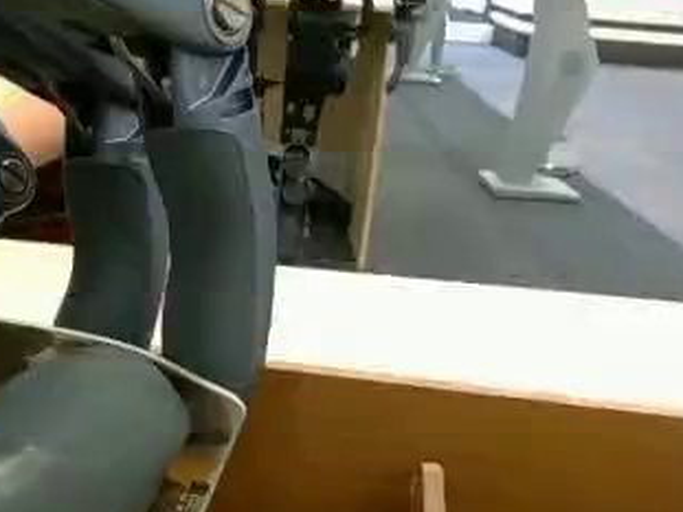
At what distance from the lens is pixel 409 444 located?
168 mm

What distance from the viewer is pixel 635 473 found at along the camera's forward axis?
0.168 meters

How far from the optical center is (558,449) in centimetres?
16.7

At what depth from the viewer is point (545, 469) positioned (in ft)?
0.552

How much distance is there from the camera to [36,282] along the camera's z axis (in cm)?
50.6

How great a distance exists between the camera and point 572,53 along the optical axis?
9.622 feet
